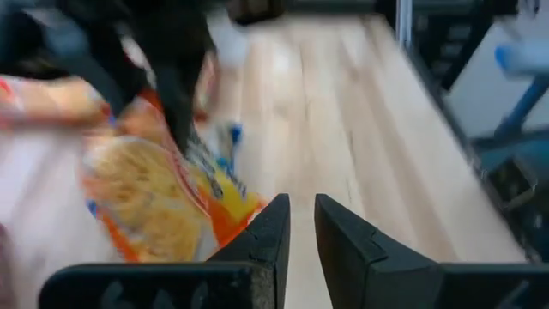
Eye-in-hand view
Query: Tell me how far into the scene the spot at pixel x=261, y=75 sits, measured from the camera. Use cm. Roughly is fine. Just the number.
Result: 43
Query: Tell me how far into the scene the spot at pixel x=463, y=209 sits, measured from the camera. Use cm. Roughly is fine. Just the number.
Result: 29
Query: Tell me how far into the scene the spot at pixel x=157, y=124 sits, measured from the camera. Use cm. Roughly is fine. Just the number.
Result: 16
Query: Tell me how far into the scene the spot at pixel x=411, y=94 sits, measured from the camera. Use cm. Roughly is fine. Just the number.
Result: 41
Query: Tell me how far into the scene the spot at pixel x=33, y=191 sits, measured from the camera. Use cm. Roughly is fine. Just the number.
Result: 29
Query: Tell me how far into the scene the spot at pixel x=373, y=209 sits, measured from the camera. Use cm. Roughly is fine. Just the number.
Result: 29
